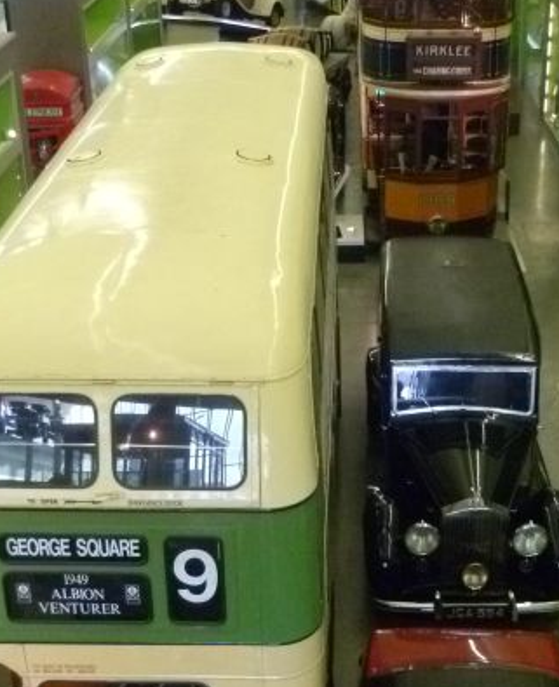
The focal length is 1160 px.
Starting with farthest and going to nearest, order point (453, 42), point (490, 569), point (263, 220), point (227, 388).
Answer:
point (453, 42)
point (490, 569)
point (263, 220)
point (227, 388)

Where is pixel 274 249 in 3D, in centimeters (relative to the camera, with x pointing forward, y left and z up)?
(598, 3, 48)

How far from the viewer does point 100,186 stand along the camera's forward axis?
669cm

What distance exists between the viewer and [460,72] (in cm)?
1498

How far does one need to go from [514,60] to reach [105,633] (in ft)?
69.3

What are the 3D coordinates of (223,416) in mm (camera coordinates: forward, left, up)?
(5017, 242, -318)

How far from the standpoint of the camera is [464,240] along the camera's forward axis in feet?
34.2

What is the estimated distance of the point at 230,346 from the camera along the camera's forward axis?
506 cm

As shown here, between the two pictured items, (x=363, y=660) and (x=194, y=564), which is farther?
(x=363, y=660)

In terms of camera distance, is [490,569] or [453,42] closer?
[490,569]

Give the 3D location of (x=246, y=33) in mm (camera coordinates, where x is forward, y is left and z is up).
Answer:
(26434, 742, 6967)

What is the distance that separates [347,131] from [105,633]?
16.3 metres

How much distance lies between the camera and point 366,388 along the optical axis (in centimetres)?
1167

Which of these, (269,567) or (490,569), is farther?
(490,569)

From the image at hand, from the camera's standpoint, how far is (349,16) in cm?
2421

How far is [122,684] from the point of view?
222 inches

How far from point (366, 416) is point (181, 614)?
20.3 ft

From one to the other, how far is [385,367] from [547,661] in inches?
117

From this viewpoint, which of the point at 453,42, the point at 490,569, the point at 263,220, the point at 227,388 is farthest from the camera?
the point at 453,42

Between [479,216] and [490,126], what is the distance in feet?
4.15

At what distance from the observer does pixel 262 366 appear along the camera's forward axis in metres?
5.00

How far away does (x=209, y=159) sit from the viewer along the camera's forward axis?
7.08 metres

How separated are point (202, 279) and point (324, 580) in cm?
172
